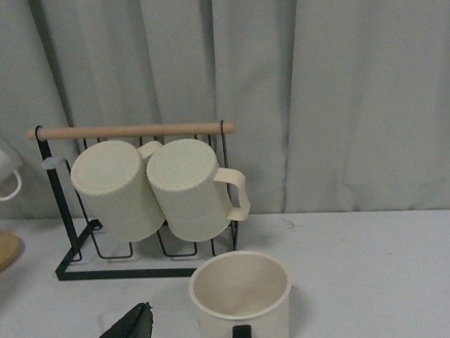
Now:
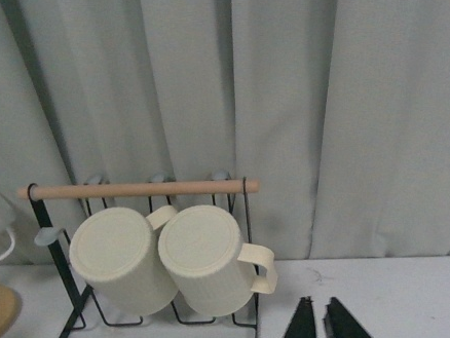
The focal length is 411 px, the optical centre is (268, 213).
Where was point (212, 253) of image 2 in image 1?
[191, 173]
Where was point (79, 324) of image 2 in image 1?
[77, 257]
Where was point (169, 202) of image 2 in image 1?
[156, 140]
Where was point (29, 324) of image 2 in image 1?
[31, 260]
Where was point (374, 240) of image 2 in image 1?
[341, 193]
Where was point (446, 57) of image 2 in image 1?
[391, 19]
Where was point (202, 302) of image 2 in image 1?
[184, 223]
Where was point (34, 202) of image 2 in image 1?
[40, 142]
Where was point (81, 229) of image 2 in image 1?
[81, 156]
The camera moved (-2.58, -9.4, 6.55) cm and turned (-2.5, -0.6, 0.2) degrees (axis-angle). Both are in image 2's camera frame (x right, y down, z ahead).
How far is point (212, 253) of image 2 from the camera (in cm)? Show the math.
Same point in image 1: (191, 173)
Lens distortion: small
Corrected for the turn = (191, 173) rotated by (2.5, 0.6, -0.2) degrees = (195, 155)
Shift in y = 155 - 253 = -98 px
Pixels from centre = 155 - 213 = -58 px
Depth = (focal length * move down - pixels from centre * move ahead) / shift = (411 * (-9.4) - (-58) * 6.55) / (-98) = (-3863.4 - (-379.9)) / (-98) = -3483.5 / (-98) = 35.5 cm
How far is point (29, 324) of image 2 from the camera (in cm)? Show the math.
Same point in image 1: (31, 260)
Lens distortion: small
Corrected for the turn = (31, 260) rotated by (2.5, 0.6, -0.2) degrees = (38, 242)
Shift in y = 242 - 324 = -82 px
Pixels from centre = 242 - 213 = 29 px
Depth = (focal length * move down - pixels from centre * move ahead) / shift = (411 * (-9.4) - 29 * 6.55) / (-82) = (-3863.4 - 189.95) / (-82) = -4053.35 / (-82) = 49.4 cm
